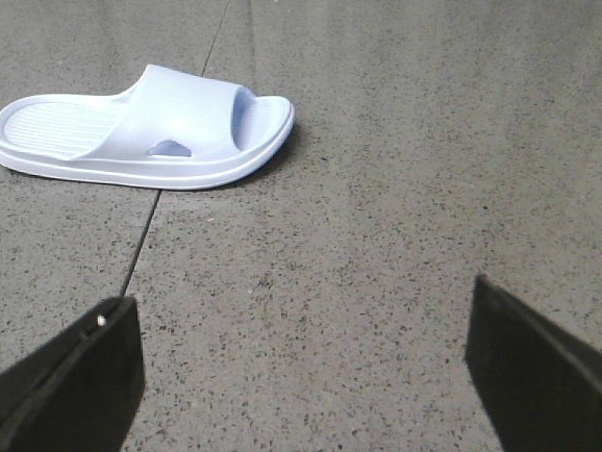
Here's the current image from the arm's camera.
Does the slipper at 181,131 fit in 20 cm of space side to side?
yes
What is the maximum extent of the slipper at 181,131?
23.0 cm
